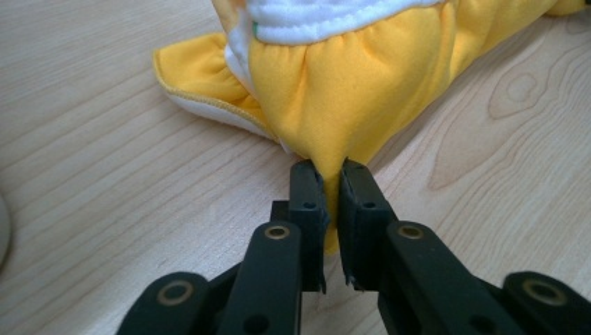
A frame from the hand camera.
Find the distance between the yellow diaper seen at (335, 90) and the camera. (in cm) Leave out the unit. 8.9
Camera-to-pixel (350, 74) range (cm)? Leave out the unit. 8.8
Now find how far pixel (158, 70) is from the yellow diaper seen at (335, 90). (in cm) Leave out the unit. 8.5
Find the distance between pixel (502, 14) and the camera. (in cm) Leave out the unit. 12.5
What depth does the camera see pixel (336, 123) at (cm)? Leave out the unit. 9.0
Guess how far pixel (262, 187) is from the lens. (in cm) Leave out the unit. 12.7
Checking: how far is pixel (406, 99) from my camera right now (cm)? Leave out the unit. 9.9
